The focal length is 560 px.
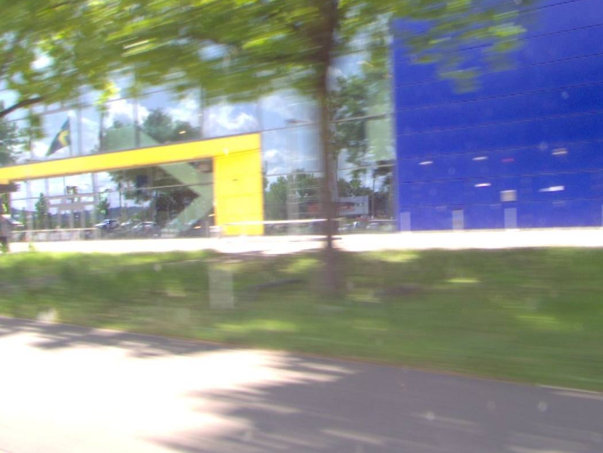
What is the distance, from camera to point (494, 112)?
891 inches

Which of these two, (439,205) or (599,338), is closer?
(599,338)

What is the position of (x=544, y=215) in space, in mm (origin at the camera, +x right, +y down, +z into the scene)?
(9521, -398, 21631)

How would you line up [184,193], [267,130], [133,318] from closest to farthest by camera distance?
[133,318]
[267,130]
[184,193]

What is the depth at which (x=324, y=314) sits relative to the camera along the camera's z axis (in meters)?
7.55

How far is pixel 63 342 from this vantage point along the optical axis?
7.04 m

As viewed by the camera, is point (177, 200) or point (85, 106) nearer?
point (85, 106)

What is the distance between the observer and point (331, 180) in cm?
858

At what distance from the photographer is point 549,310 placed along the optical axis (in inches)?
289

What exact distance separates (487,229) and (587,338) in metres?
17.9

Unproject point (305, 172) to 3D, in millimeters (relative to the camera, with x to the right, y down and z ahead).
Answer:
(247, -2551, 27772)

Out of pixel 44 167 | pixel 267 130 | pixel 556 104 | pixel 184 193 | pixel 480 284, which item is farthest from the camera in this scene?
pixel 184 193

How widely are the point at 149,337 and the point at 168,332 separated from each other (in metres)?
0.23

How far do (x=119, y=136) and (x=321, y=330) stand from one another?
46621 mm

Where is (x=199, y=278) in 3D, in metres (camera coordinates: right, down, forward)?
(-1.98, 0.98, 11.19)

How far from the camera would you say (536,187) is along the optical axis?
21775mm

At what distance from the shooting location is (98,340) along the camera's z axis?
23.0 feet

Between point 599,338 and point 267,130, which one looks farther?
point 267,130

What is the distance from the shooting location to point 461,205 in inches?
923

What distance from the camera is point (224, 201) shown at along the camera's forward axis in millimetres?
31511

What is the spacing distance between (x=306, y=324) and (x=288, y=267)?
544 cm

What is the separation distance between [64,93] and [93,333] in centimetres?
416

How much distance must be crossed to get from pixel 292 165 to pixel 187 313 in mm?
11360
